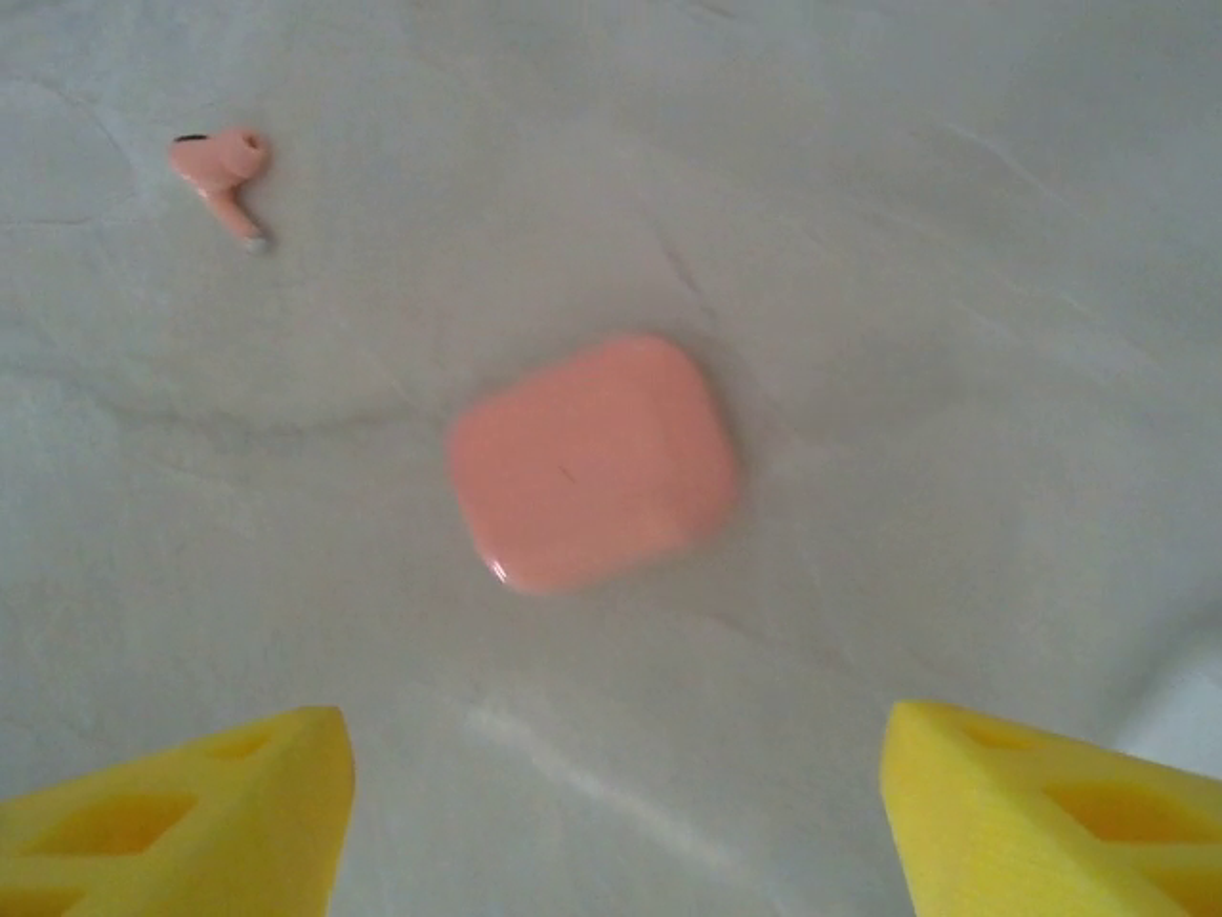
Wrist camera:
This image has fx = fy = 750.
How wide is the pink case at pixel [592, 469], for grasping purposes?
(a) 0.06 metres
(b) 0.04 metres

(a)

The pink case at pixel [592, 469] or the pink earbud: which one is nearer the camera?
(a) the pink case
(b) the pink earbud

(a)

